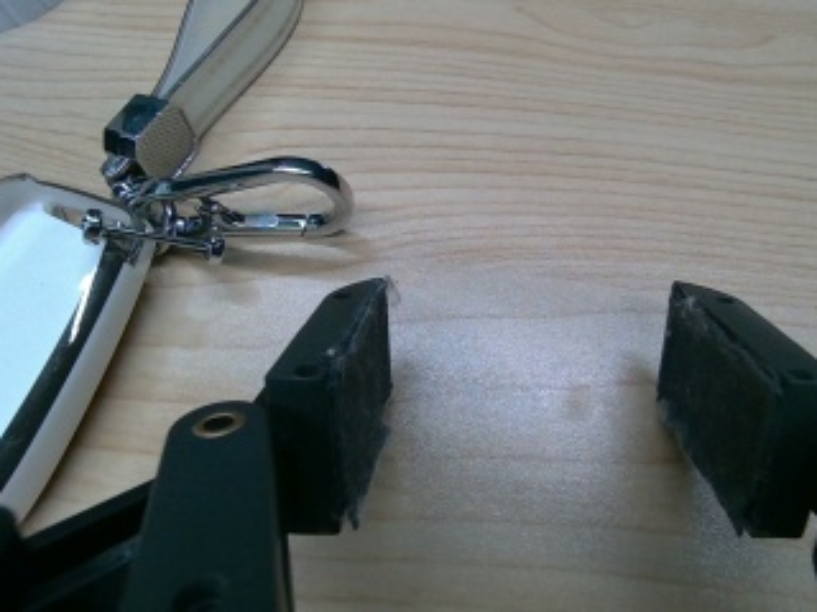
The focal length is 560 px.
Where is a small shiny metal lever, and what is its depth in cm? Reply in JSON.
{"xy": [195, 233], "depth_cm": 11.7}
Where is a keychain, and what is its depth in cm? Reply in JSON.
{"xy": [47, 248], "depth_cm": 11.0}
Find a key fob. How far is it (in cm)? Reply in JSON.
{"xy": [42, 289], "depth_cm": 10.7}
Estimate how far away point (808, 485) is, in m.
0.069
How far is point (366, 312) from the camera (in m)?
0.083
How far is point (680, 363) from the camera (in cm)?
8.9
